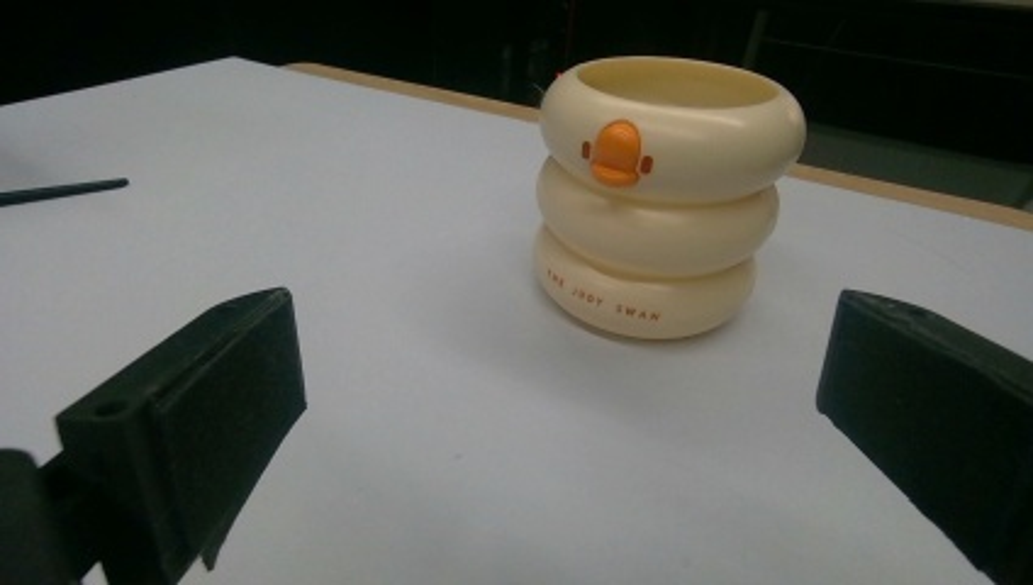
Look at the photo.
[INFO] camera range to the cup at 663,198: 18.7 cm
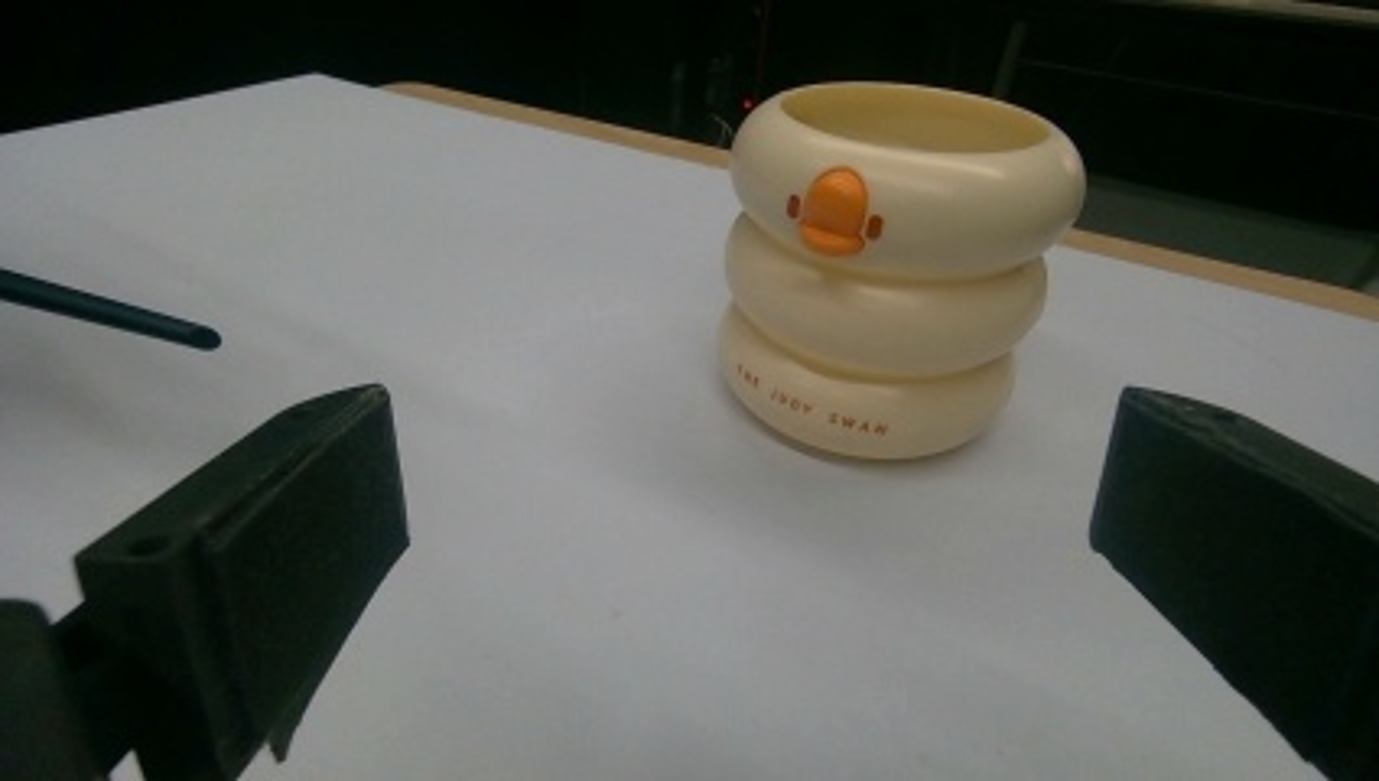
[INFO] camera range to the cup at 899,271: 18.7 cm
